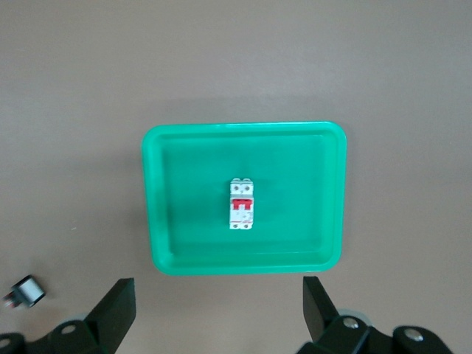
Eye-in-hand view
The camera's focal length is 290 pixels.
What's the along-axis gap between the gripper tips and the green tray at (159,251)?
332 millimeters
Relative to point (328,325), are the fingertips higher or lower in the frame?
Higher
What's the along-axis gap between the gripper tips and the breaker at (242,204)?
275 millimeters
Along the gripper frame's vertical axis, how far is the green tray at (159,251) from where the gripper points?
Down by 109 millimeters
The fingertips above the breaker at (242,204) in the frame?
No
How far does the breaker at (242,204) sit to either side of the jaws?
Right by 20 millimeters
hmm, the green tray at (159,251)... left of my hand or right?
Left
